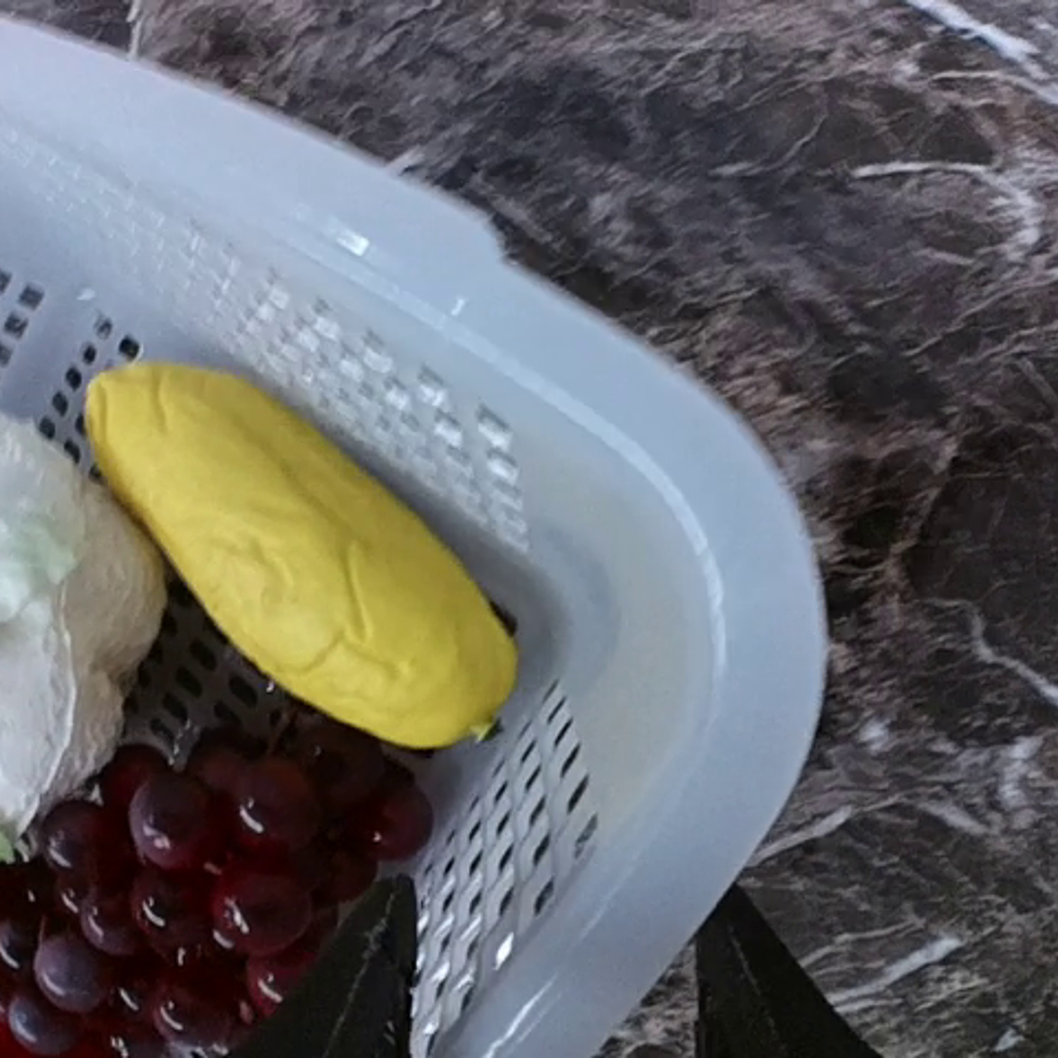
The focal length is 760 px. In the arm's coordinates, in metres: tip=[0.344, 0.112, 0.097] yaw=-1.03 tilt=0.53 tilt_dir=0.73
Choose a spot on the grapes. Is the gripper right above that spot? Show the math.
Grapes: pixel (201, 860)
Where the gripper would land: (557, 913)
Gap right in the image ≈ -0.072 m
Gap up in the image ≈ -0.009 m, ignoring height (the point only appears above the landing spot because of the viewpoint)
Image right, in the arm's axes = (cos(yaw), sin(yaw)) = (cos(-1.03), sin(-1.03)) = (0.515, -0.857)
Image up, in the arm's axes = (-sin(yaw), cos(yaw)) = (0.857, 0.515)
Move = gap right × image right + gap up × image up = -0.072 × (0.515, -0.857) + (-0.009) × (0.857, 0.515) = (-0.045, 0.057) m
New position = tip + move = (0.344, 0.112) + (-0.045, 0.057) = (0.299, 0.169) m
Length of the move = √((-0.045)² + 0.057²) = 0.073 m
Lined up (within 0.02 m)? 0.073 ≥ 0.02, so no
